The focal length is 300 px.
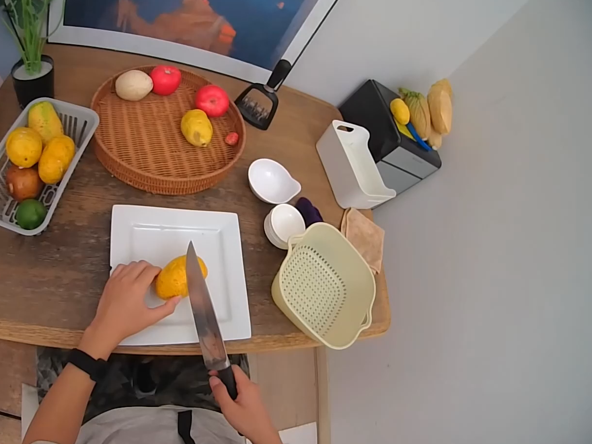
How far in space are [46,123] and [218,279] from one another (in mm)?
422

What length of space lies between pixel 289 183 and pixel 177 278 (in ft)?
1.11

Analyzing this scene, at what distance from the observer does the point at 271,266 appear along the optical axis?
59.9 centimetres

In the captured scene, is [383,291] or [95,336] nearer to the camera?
[95,336]

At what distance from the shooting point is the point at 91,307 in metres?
0.37

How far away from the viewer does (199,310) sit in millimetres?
411

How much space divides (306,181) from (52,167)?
0.57 meters

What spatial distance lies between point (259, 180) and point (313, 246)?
0.619 feet

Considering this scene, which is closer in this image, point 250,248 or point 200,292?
point 200,292

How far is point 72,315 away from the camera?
35.0 cm

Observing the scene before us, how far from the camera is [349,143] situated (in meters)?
0.89

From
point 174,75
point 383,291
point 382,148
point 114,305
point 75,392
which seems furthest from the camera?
point 382,148

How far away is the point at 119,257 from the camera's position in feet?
1.36

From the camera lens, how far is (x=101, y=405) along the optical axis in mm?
360

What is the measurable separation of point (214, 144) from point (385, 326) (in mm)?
612

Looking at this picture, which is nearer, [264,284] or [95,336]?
[95,336]

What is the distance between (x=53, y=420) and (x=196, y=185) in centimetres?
46.9

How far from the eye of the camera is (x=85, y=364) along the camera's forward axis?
0.930 ft

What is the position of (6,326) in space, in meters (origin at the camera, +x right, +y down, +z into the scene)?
(-0.430, 0.166, 0.272)

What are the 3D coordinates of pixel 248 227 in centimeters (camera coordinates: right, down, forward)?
(-9.8, 1.2, 60.8)

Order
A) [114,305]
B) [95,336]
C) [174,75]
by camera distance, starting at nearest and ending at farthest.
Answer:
[95,336] < [114,305] < [174,75]

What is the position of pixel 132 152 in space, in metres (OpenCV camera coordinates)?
(-0.315, -0.142, 0.513)

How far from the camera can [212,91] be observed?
1.999ft
